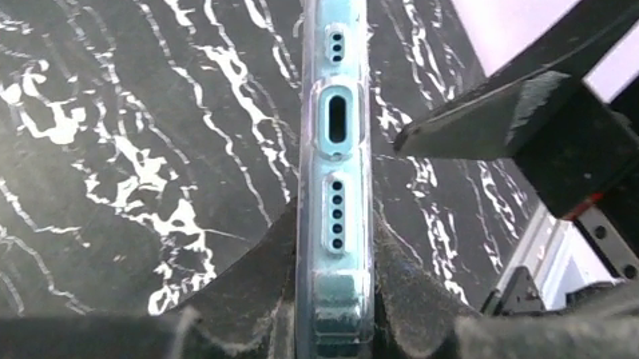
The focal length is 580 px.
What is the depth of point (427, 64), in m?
0.619
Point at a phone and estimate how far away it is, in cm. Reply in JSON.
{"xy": [336, 250], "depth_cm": 9.1}
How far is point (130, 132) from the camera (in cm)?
32.9
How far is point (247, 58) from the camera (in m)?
0.418
